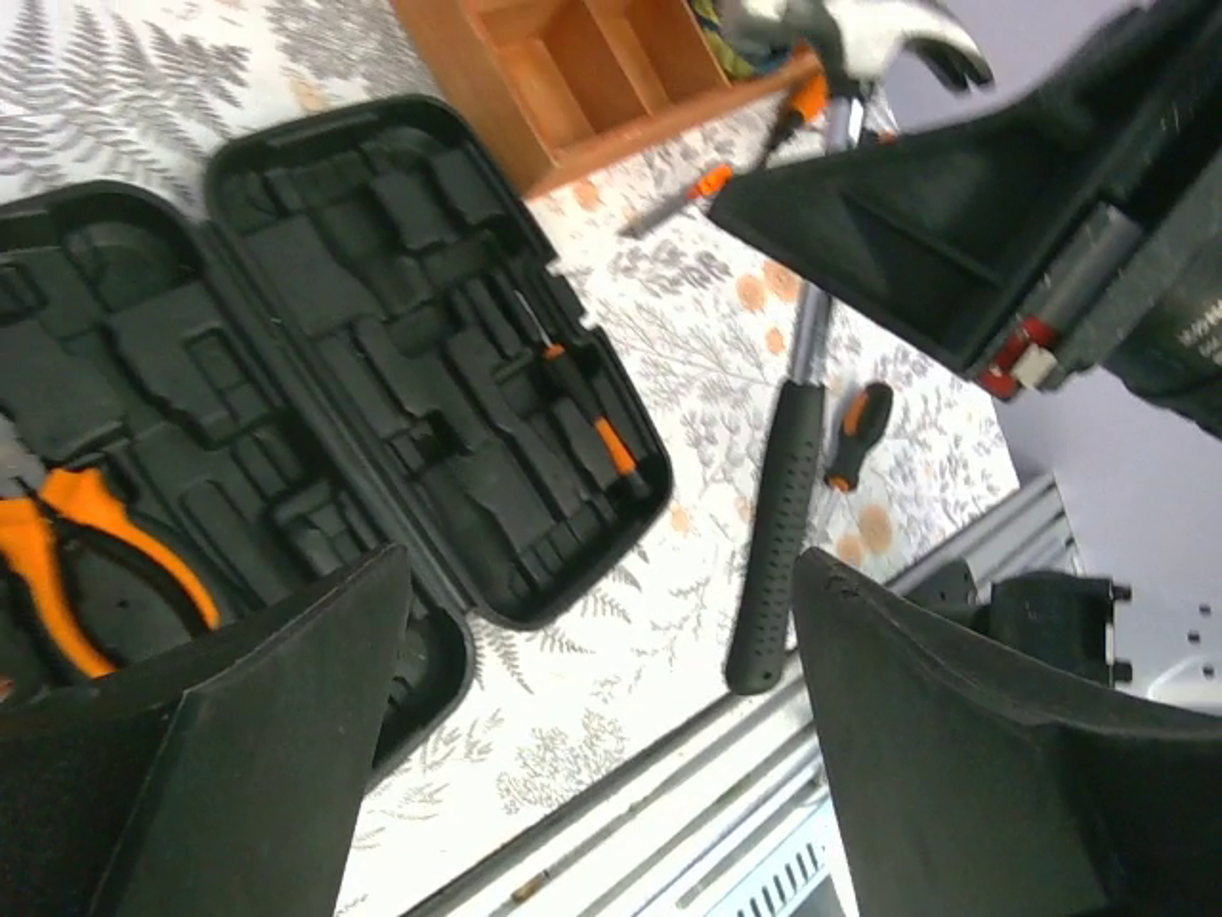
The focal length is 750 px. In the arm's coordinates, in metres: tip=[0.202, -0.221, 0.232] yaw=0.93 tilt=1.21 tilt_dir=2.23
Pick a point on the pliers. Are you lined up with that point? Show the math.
Pliers: at (48, 507)
Going straight down, the gripper lands at: (312, 612)
Gap right in the picture ~ -0.099 m
Gap up in the picture ~ 0.031 m
Picture right, in the arm's axes = (cos(yaw), sin(yaw)) = (cos(0.93), sin(0.93)) = (0.598, 0.802)
Picture up, in the arm's axes = (-sin(yaw), cos(yaw)) = (-0.802, 0.598)
Move = gap right * picture right + gap up * picture up = -0.099 * (0.598, 0.802) + 0.031 * (-0.802, 0.598) = (-0.084, -0.061) m
New position = tip + move = (0.202, -0.221) + (-0.084, -0.061) = (0.118, -0.282) m
Distance to move = sqrt((-0.084)**2 + (-0.061)**2) = 0.104 m
Lined up (within 0.02 m)? 0.104 >= 0.02, so no
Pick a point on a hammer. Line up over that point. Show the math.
Hammer: at (860, 37)
Going straight down, the gripper lands at: (312, 612)
Gap right in the picture ~ 0.058 m
Gap up in the picture ~ 0.136 m
Picture right, in the arm's axes = (cos(yaw), sin(yaw)) = (cos(0.93), sin(0.93)) = (0.598, 0.802)
Picture up, in the arm's axes = (-sin(yaw), cos(yaw)) = (-0.802, 0.598)
Move = gap right * picture right + gap up * picture up = 0.058 * (0.598, 0.802) + 0.136 * (-0.802, 0.598) = (-0.074, 0.128) m
New position = tip + move = (0.202, -0.221) + (-0.074, 0.128) = (0.128, -0.093) m
Distance to move = sqrt((-0.074)**2 + 0.128**2) = 0.148 m
Lined up before the move (within 0.02 m)? 0.148 >= 0.02, so no
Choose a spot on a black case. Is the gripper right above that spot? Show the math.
Black case: at (302, 381)
Going straight down, the gripper lands at: (312, 612)
Gap right in the picture ~ -0.022 m
Gap up in the picture ~ 0.092 m
Picture right, in the arm's axes = (cos(yaw), sin(yaw)) = (cos(0.93), sin(0.93)) = (0.598, 0.802)
Picture up, in the arm's axes = (-sin(yaw), cos(yaw)) = (-0.802, 0.598)
Move = gap right * picture right + gap up * picture up = -0.022 * (0.598, 0.802) + 0.092 * (-0.802, 0.598) = (-0.087, 0.037) m
New position = tip + move = (0.202, -0.221) + (-0.087, 0.037) = (0.115, -0.184) m
Distance to move = sqrt((-0.087)**2 + 0.037**2) = 0.095 m
Lined up (within 0.02 m)? 0.095 >= 0.02, so no
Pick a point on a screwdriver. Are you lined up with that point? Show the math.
Screwdriver: at (558, 362)
Going straight down, the gripper lands at: (312, 612)
Gap right in the picture ~ 0.106 m
Gap up in the picture ~ 0.133 m
Picture right, in the arm's axes = (cos(yaw), sin(yaw)) = (cos(0.93), sin(0.93)) = (0.598, 0.802)
Picture up, in the arm's axes = (-sin(yaw), cos(yaw)) = (-0.802, 0.598)
Move = gap right * picture right + gap up * picture up = 0.106 * (0.598, 0.802) + 0.133 * (-0.802, 0.598) = (-0.043, 0.165) m
New position = tip + move = (0.202, -0.221) + (-0.043, 0.165) = (0.159, -0.056) m
Distance to move = sqrt((-0.043)**2 + 0.165**2) = 0.171 m
Lined up (within 0.02 m)? 0.171 >= 0.02, so no
